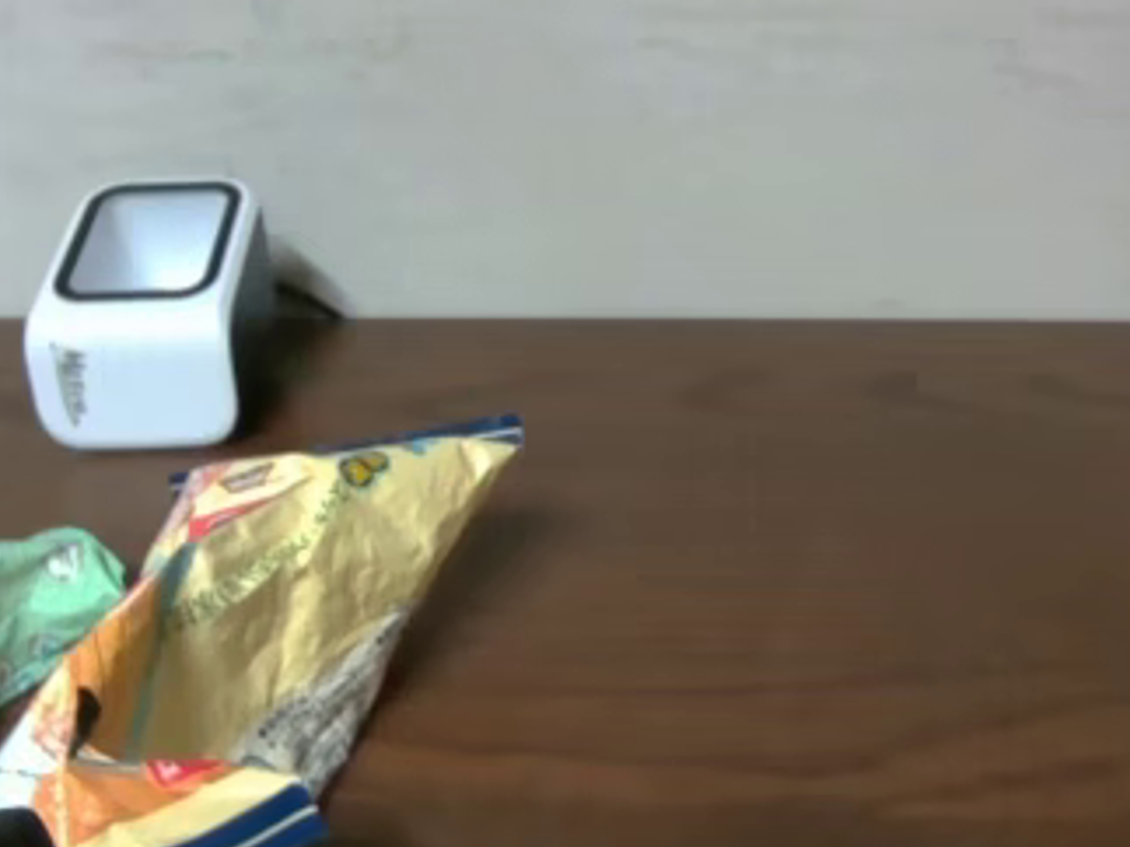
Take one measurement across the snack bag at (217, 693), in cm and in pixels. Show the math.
True span ≈ 7.7 cm
Edges: (119, 603), (320, 788)
Apparent span = √((320 − 119)² + (788 − 603)²) = 273 px
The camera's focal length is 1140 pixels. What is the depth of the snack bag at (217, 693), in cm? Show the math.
Depth = focal length × true span / apparent span = 1140 × 7.7 / 273 = 32.2 cm
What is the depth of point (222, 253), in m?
0.498
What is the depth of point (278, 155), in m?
0.583
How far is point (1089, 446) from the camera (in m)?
0.479
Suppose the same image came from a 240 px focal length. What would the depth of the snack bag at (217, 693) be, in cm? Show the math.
Depth = focal length × true span / apparent span = 240 × 7.7 / 273 = 6.8 cm
